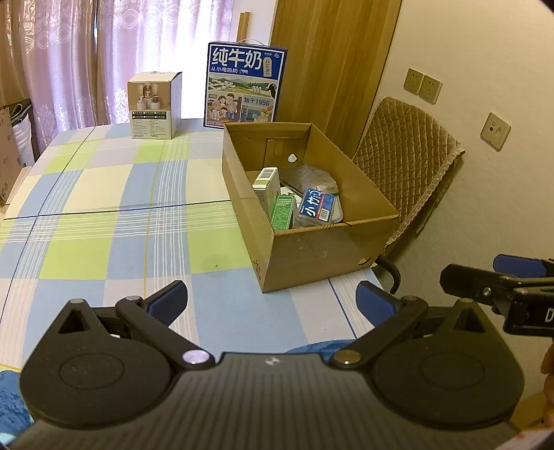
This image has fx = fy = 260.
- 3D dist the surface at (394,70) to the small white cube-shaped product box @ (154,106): 0.903 m
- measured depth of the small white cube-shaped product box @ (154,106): 0.618 m
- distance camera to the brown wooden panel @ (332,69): 0.842 m
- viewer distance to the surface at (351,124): 1.052 m
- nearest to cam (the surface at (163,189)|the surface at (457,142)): the surface at (163,189)
